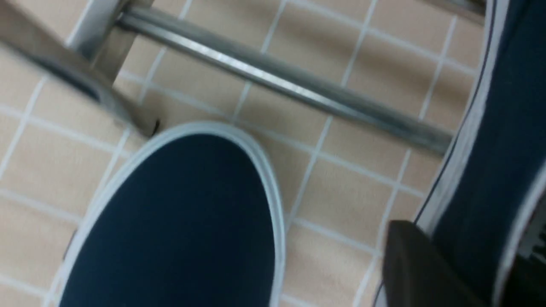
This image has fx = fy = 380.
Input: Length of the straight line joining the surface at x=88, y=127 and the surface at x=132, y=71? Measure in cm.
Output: 3.7 cm
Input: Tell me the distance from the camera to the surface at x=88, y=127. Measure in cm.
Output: 19.9 cm
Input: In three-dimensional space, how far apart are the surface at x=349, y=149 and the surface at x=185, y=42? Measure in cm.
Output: 10.9 cm
